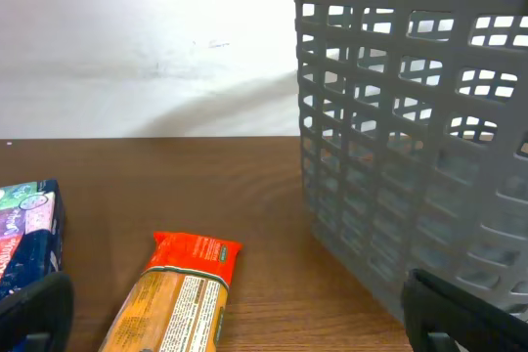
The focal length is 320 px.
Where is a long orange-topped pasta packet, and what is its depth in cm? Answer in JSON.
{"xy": [170, 317], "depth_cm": 24.4}
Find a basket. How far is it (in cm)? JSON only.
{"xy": [380, 136], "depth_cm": 21.4}
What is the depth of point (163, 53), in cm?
55.0
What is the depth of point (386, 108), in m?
0.201
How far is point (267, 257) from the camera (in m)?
0.343
